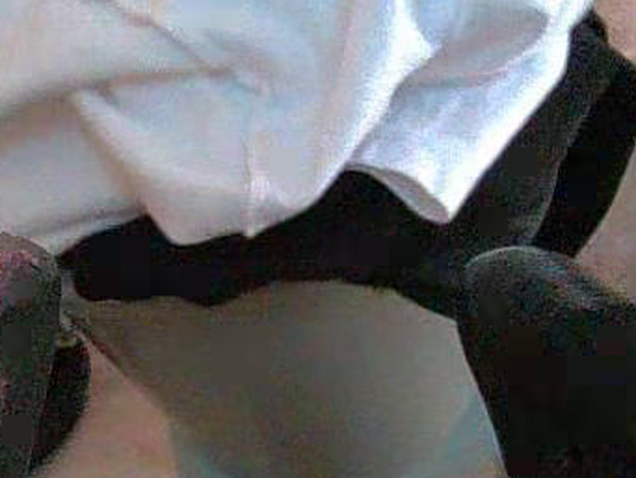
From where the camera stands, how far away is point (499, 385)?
0.314 ft

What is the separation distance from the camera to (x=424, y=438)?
0.490 metres

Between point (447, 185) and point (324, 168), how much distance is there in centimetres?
4.3

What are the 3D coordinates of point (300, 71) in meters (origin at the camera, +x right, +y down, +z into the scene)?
(-0.005, -0.045, 0.202)

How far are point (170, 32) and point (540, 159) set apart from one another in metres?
0.135

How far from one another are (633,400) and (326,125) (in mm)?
141

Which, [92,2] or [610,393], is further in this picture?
[92,2]

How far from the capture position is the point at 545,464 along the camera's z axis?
0.084 metres

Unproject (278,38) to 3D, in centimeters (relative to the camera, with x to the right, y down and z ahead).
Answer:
(-1.1, -5.4, 20.3)

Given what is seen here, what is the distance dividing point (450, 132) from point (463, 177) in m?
0.014

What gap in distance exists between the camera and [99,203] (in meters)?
0.249

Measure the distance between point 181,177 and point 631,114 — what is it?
21.6 centimetres

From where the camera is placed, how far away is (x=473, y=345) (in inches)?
4.07

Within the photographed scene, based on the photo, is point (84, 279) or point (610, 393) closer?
point (610, 393)

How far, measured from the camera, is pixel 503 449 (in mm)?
98

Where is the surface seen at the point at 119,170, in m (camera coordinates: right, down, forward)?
(-0.061, -0.021, 0.227)

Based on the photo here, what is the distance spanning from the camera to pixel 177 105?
8.51 inches

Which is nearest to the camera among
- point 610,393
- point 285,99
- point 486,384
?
point 610,393

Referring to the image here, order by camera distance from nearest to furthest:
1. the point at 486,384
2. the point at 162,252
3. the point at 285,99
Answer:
the point at 486,384 < the point at 285,99 < the point at 162,252

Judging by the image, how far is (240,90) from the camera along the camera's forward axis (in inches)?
8.20

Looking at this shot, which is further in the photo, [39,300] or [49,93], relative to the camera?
[49,93]

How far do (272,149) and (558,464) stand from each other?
0.136 m

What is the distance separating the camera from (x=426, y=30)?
8.18 inches
